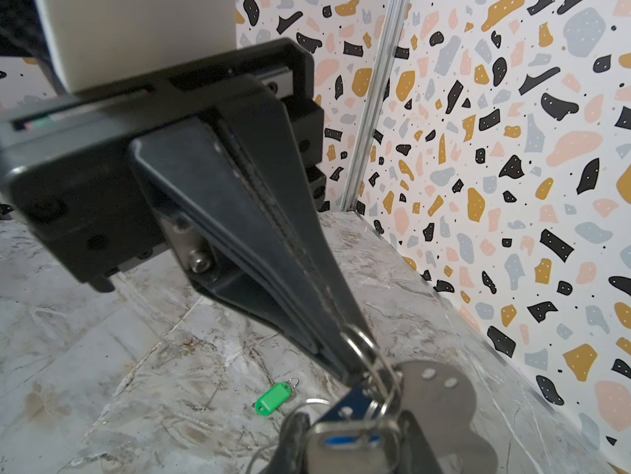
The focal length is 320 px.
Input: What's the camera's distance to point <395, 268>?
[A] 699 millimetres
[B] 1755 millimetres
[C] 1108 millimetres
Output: A
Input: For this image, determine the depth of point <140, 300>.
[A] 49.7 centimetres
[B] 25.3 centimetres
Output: A
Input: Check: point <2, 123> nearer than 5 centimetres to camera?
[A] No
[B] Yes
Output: A
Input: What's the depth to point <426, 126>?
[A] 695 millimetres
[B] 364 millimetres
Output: A
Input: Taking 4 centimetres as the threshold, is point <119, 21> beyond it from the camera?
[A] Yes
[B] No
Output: A
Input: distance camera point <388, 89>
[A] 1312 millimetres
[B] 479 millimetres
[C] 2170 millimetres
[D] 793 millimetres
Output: D
